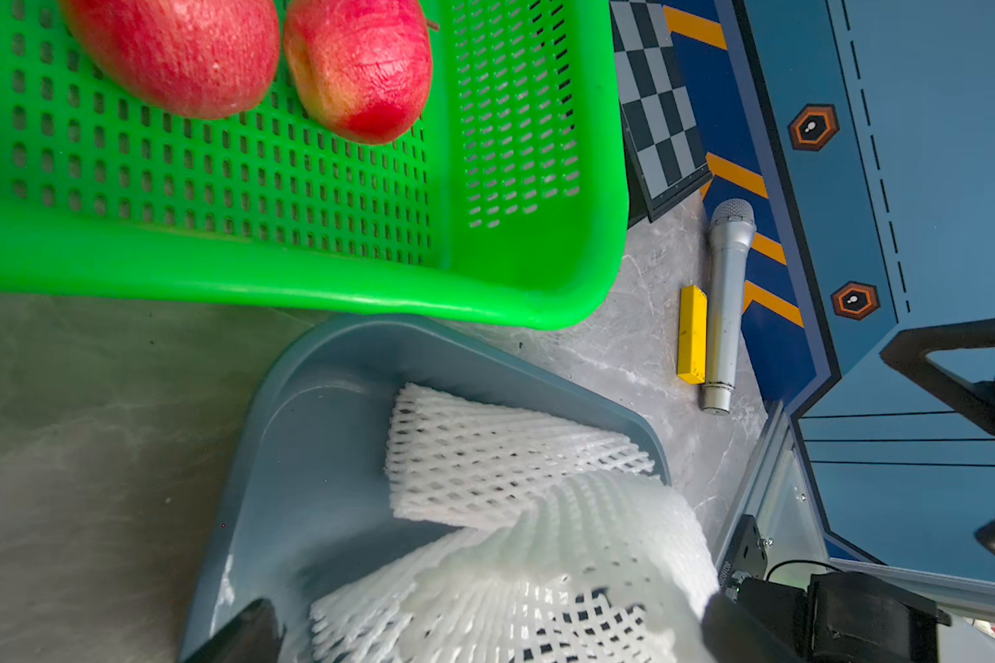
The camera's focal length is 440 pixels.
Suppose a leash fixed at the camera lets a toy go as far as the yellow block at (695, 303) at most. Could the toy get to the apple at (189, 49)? yes
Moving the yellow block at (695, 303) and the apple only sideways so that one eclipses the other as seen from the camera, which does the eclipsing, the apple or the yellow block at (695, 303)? the apple
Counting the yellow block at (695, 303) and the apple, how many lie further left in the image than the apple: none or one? none
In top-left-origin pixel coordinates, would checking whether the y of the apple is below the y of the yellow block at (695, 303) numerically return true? yes
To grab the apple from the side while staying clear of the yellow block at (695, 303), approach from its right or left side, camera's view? left
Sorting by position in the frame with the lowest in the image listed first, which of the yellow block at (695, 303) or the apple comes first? the yellow block
